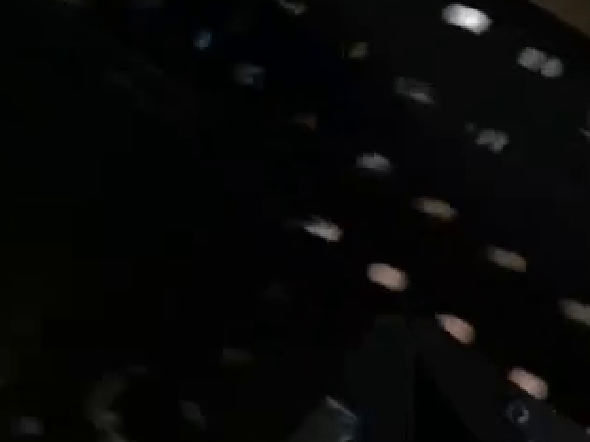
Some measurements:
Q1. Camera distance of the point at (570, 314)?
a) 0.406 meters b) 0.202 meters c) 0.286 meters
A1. b

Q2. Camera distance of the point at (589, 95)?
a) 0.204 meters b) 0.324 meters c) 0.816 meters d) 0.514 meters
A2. a

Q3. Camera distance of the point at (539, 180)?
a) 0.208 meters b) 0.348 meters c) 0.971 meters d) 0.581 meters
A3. a

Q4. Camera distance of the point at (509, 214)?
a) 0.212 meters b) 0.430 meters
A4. a

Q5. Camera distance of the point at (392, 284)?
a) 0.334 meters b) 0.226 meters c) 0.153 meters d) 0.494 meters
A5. b

